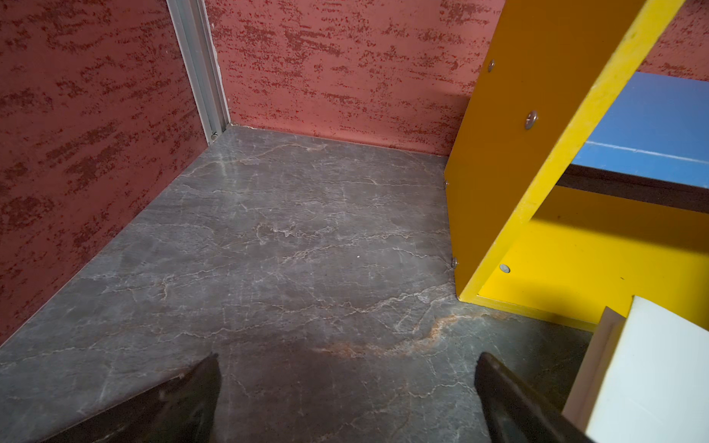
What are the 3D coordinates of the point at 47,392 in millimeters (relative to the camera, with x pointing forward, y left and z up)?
(154, 191, -100)

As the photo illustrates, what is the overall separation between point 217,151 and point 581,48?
0.384 m

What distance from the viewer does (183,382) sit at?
0.257 feet

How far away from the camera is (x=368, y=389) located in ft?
0.576

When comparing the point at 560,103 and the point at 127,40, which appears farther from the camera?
the point at 127,40

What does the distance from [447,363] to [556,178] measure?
137 mm

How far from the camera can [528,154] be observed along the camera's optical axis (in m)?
0.159

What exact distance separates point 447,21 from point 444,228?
0.249 meters

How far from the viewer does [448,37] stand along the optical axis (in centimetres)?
34.0

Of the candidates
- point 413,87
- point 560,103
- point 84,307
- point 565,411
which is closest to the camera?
point 560,103

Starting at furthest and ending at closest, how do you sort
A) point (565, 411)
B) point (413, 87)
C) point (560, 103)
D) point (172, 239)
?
point (413, 87) → point (172, 239) → point (565, 411) → point (560, 103)

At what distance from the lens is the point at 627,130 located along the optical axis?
0.149 metres

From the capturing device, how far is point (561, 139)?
0.438 ft

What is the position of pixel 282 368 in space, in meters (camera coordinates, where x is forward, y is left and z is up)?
(0.178, 0.051, -0.096)

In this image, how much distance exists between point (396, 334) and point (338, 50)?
355 mm

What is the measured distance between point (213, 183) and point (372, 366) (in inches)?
10.45

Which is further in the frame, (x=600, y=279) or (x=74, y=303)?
(x=600, y=279)

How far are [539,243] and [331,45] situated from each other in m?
0.351

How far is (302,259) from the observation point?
0.245 metres

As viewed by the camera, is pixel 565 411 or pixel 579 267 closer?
pixel 565 411

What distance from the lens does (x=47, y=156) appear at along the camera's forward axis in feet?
0.734

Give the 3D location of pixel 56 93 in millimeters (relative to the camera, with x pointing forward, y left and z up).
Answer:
(223, 268, 107)

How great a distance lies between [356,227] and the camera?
0.281 meters
